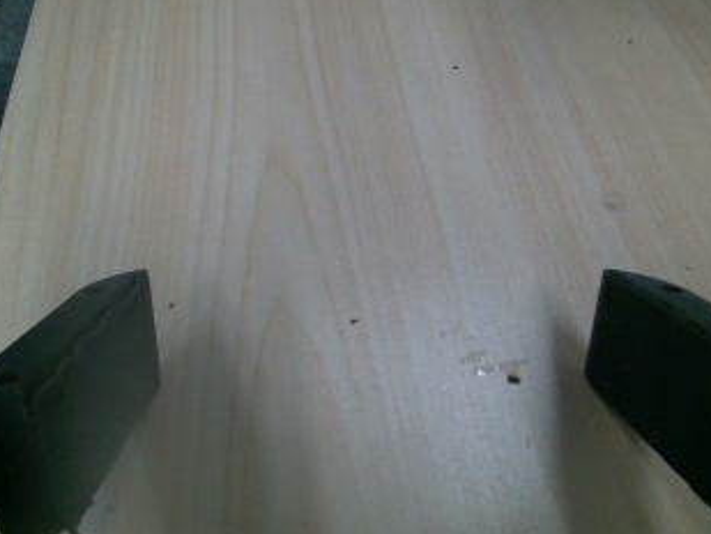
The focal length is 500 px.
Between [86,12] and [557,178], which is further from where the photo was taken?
[86,12]

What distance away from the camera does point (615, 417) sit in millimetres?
98

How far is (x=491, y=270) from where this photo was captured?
112 mm

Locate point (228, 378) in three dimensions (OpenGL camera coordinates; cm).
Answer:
(-2.5, -2.2, -9.8)

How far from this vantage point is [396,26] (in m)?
0.15

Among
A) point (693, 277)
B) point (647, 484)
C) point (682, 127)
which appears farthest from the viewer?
point (682, 127)

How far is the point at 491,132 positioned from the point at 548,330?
55 millimetres

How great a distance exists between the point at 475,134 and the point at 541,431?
7.4cm

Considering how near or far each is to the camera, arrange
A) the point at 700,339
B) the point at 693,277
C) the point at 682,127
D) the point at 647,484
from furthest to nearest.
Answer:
the point at 682,127 > the point at 693,277 > the point at 647,484 > the point at 700,339

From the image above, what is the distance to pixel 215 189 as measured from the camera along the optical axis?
0.392 ft

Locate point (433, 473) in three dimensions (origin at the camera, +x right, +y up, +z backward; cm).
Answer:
(1.4, -3.7, -9.2)

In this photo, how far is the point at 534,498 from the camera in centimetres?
9.1

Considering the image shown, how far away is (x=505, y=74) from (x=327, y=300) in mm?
85

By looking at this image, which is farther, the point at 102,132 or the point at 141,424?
the point at 102,132

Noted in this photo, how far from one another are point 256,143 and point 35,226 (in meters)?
0.06

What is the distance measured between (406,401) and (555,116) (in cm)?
8.7

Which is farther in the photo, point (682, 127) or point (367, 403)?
point (682, 127)

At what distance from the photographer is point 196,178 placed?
12.1 centimetres

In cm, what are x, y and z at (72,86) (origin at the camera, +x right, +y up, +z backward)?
(-7.9, 5.1, -13.4)

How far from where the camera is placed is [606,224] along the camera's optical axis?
119 mm

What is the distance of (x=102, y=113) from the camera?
0.13 m

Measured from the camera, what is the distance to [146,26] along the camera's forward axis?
14.7 cm

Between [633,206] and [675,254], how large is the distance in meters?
0.01
